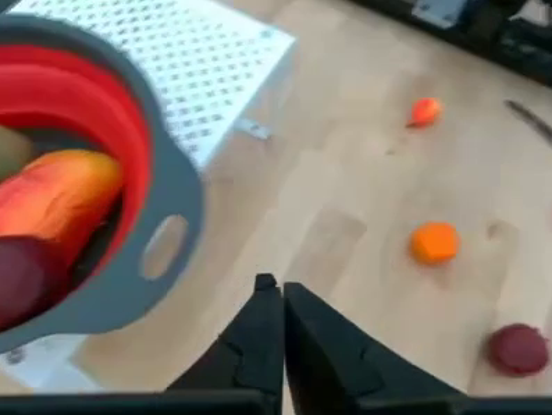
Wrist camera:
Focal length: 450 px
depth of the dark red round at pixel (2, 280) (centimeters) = 18.1
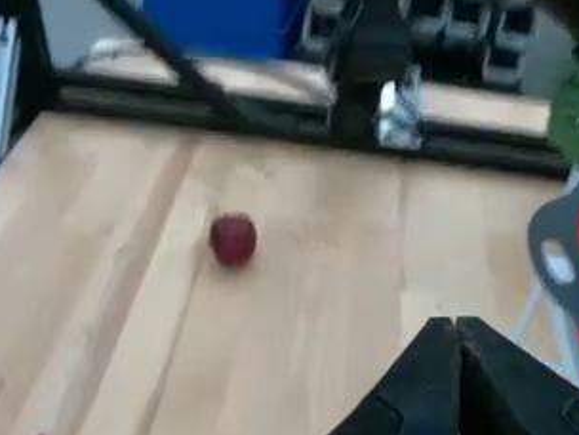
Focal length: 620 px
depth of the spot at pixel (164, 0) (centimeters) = 243.2
